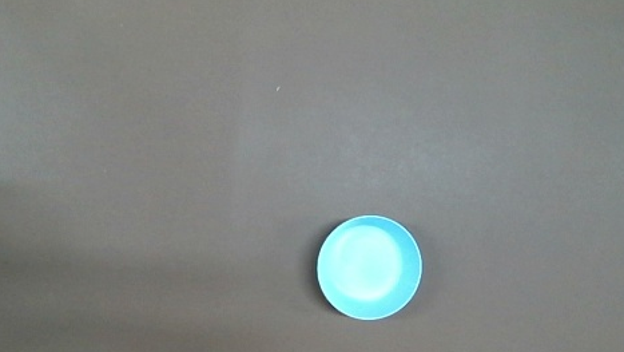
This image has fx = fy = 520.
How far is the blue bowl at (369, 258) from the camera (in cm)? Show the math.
Physical span: about 12.2 cm
Opposite edges: (317, 267), (421, 267)
Span in pixels = 421 - 317 = 104 px
Depth = focal length * physical span / span in pixels = 520 * 12.2 / 104 = 61.0 cm
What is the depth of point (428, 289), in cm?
64.1
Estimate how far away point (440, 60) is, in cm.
61.2
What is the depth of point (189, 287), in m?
0.635
